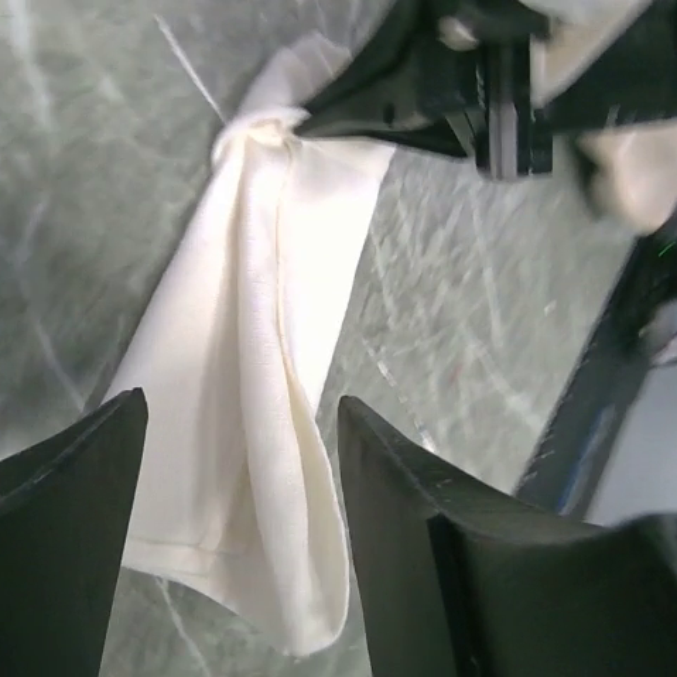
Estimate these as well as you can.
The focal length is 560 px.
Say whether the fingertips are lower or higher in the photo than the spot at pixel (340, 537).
The fingertips are higher in the photo.
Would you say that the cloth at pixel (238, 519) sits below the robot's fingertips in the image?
Yes.
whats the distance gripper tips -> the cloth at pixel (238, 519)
Around 101 mm, I'd say.
